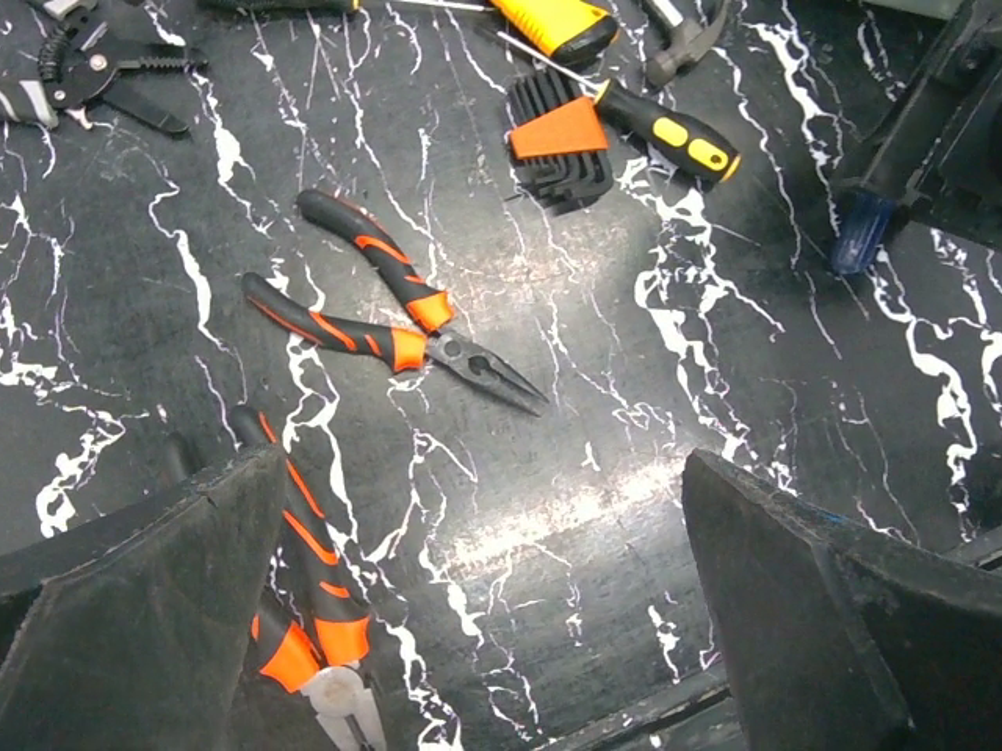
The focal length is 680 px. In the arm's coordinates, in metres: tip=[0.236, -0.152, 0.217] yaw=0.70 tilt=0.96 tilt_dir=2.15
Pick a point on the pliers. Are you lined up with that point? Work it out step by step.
Pliers: at (400, 344)
Going straight down, the gripper lands at: (420, 443)
Offset right in the image ≈ -0.012 m
Offset up in the image ≈ 0.048 m
Image right, in the arm's axes = (cos(yaw), sin(yaw)) = (cos(0.70), sin(0.70)) = (0.765, 0.644)
Image up, in the arm's axes = (-sin(yaw), cos(yaw)) = (-0.644, 0.765)
Move = offset right · image right + offset up · image up = -0.012 · (0.765, 0.644) + 0.048 · (-0.644, 0.765) = (-0.040, 0.029) m
New position = tip + move = (0.236, -0.152) + (-0.040, 0.029) = (0.196, -0.123) m
Length of the move = √((-0.040)² + 0.029²) = 0.049 m
Lined up (within 0.02 m)? 0.049 ≥ 0.02, so no
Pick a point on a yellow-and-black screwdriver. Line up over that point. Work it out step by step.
Yellow-and-black screwdriver: at (686, 140)
Going straight down, the gripper lands at: (420, 443)
Offset right in the image ≈ 0.137 m
Offset up in the image ≈ 0.159 m
Image right, in the arm's axes = (cos(yaw), sin(yaw)) = (cos(0.70), sin(0.70)) = (0.765, 0.644)
Image up, in the arm's axes = (-sin(yaw), cos(yaw)) = (-0.644, 0.765)
Move = offset right · image right + offset up · image up = 0.137 · (0.765, 0.644) + 0.159 · (-0.644, 0.765) = (0.002, 0.210) m
New position = tip + move = (0.236, -0.152) + (0.002, 0.210) = (0.238, 0.058) m
Length of the move = √(0.002² + 0.210²) = 0.210 m
Lined up before the move (within 0.02 m)? 0.210 ≥ 0.02, so no
